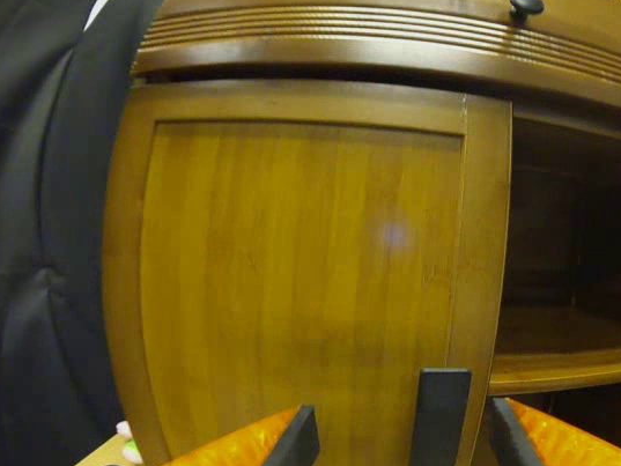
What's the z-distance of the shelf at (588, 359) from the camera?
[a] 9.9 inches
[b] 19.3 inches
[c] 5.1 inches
[a] 9.9 inches

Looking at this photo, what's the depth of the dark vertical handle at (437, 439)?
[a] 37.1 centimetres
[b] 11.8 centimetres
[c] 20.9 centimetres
[c] 20.9 centimetres

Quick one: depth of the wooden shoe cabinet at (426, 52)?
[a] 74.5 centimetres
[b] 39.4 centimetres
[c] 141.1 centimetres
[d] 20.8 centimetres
[d] 20.8 centimetres

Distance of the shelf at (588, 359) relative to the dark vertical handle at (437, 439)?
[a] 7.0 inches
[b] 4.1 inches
[a] 7.0 inches

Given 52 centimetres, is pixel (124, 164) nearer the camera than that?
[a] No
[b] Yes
[b] Yes

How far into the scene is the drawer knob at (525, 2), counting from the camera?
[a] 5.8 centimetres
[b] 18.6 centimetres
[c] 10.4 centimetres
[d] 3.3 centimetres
[b] 18.6 centimetres

